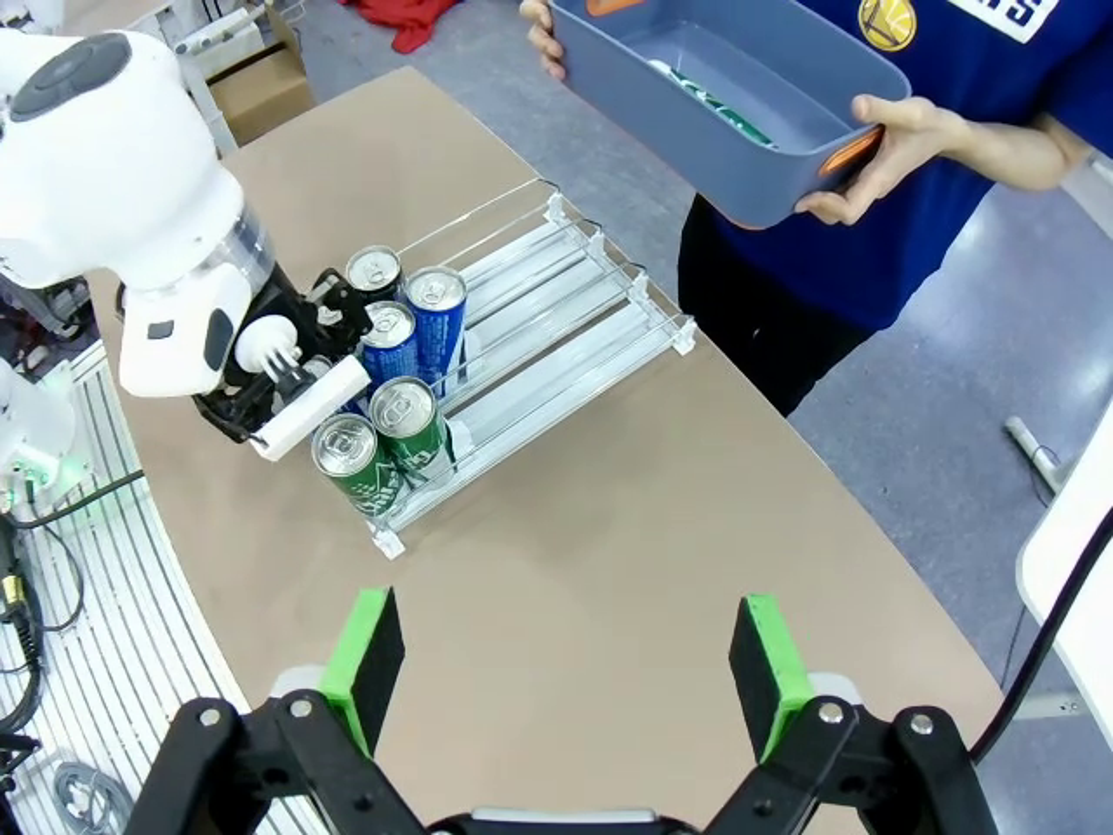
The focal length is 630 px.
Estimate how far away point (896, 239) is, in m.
0.558
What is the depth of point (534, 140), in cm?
196.7
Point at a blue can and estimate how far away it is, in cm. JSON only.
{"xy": [435, 291], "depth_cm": 51.0}
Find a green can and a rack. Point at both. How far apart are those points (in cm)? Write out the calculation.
Green can: at (350, 456), depth ≈ 45.0 cm
Rack: at (562, 320), depth ≈ 65.7 cm
Offset in the image plane ≈ 21.0 cm
Depth offset = 65.7 - 45.0 = 20.7 cm
Distance = √(offset in the image plane² + depth offset²) = √(21.0² + 20.7²) = 29.5 cm
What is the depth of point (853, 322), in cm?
72.7
